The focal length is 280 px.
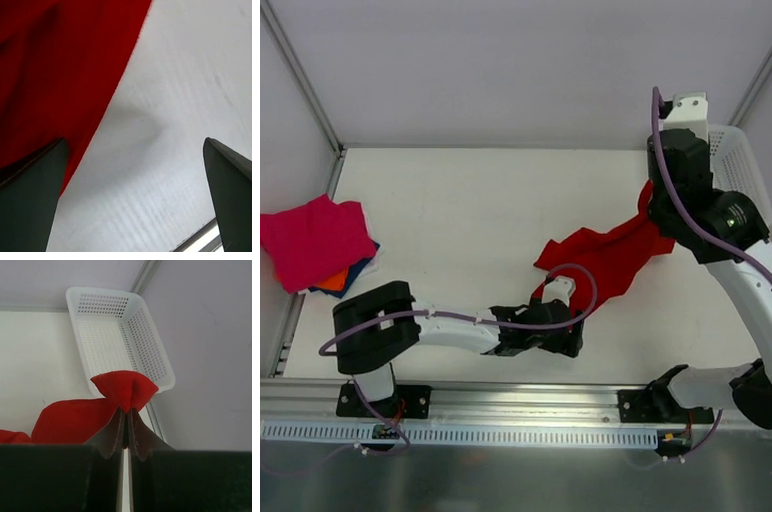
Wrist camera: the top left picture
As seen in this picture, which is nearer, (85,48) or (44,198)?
(44,198)

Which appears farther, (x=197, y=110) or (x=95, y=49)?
(x=197, y=110)

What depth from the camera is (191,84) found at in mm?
173

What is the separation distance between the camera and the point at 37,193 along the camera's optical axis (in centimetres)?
11.3

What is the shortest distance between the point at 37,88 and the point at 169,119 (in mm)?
79

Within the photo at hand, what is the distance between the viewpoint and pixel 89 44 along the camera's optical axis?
14.6 centimetres

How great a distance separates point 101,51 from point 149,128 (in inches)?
2.13

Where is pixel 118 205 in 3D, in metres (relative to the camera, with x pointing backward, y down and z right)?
(-0.175, 0.048, -0.005)

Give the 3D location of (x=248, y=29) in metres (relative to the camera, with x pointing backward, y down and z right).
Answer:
(-0.179, -0.063, 0.080)

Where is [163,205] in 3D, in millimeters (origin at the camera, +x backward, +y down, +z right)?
(-187, 52, 25)

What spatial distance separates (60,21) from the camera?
5.52 inches

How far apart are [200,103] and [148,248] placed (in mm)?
102

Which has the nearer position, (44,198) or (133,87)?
(44,198)

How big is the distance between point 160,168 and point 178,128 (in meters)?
0.028

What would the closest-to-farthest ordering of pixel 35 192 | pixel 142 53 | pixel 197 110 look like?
1. pixel 35 192
2. pixel 142 53
3. pixel 197 110

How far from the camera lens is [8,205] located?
0.290 feet

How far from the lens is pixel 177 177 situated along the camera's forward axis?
186 millimetres

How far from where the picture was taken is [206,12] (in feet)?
0.543

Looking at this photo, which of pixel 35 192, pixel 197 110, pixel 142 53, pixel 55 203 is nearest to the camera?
pixel 35 192

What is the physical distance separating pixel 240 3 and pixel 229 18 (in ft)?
0.042

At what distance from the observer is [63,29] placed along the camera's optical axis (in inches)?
5.57

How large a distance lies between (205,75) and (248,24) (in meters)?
0.045

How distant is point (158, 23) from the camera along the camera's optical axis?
157mm
